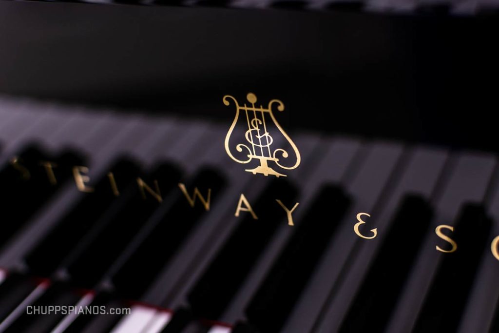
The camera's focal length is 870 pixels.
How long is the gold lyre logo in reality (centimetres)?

~5 centimetres

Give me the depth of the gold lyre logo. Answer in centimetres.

~43 centimetres

